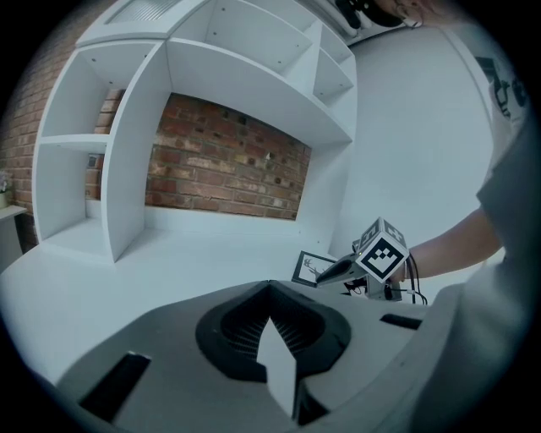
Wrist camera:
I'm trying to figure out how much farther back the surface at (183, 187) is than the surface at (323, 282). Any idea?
21.3 cm
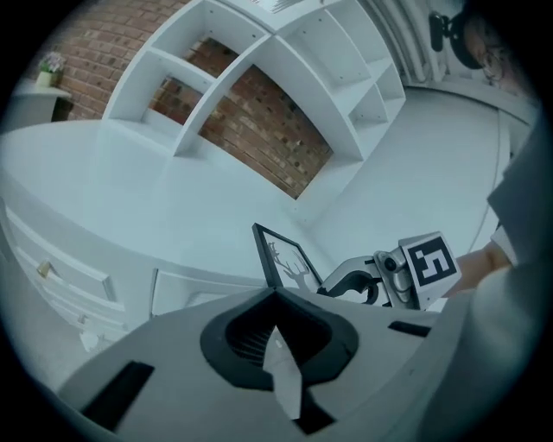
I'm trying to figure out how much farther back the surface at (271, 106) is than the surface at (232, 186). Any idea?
12.4 cm
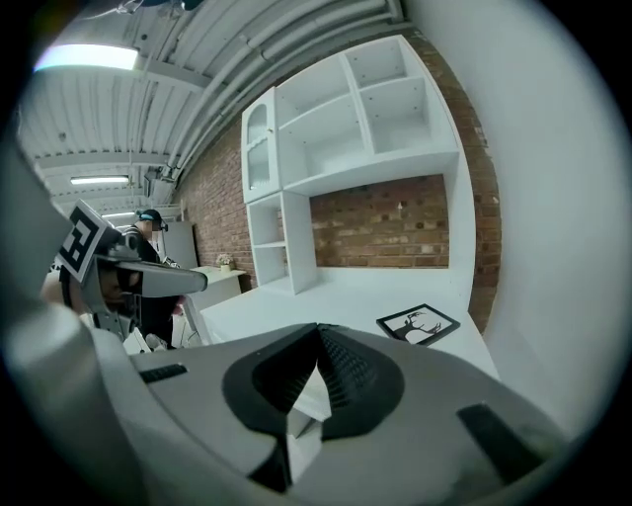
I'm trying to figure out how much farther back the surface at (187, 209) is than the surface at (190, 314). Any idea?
88.9 cm
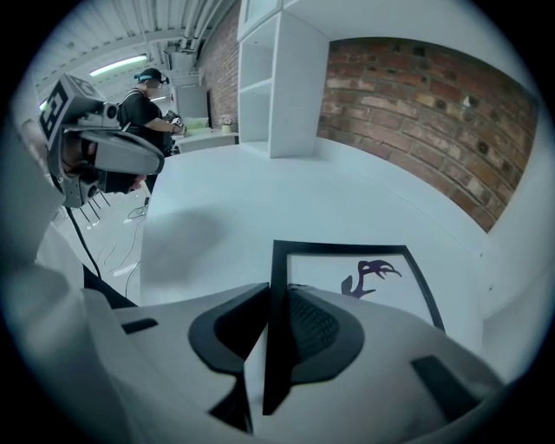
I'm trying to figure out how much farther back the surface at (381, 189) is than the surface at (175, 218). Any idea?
14.8 cm
